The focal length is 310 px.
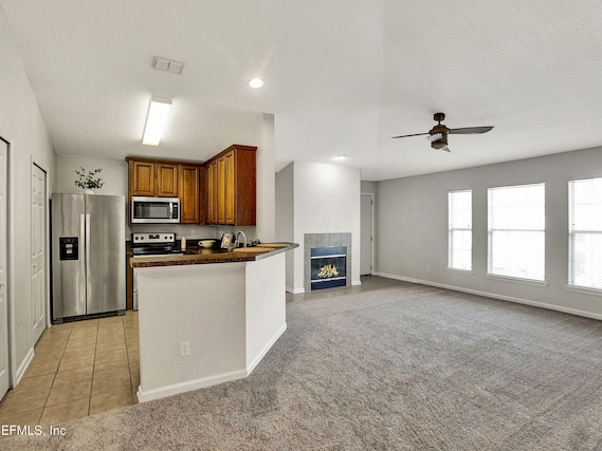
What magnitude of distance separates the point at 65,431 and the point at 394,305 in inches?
176

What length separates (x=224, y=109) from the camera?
126 inches

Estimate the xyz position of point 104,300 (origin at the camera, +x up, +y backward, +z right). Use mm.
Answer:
(-1084, -4388, -2847)

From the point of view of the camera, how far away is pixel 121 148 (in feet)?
15.0

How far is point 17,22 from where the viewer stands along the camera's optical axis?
71.4 inches

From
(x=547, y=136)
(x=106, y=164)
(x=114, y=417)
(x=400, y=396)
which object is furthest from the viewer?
(x=106, y=164)

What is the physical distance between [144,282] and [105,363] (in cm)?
133

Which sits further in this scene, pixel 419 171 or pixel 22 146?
pixel 419 171

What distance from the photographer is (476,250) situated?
627cm

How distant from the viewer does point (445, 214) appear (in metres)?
6.84

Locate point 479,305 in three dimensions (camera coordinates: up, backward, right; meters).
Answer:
(-1.34, -5.34, 2.97)

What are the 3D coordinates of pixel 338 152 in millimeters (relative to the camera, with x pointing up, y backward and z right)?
(1244, -5340, 622)

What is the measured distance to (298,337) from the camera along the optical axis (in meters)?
3.68

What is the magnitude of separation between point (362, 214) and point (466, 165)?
2768 mm

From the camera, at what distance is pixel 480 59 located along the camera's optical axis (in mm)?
2338

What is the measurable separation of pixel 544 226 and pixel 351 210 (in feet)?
10.7

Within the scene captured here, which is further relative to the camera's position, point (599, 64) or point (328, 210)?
point (328, 210)

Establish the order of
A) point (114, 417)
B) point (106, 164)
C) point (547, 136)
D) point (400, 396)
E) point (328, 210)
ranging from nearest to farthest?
1. point (114, 417)
2. point (400, 396)
3. point (547, 136)
4. point (106, 164)
5. point (328, 210)

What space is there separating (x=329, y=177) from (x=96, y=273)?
14.4 feet

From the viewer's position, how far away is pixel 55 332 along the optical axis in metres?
3.72

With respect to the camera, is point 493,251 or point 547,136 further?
point 493,251

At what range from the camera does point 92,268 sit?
170 inches

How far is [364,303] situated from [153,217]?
387 cm
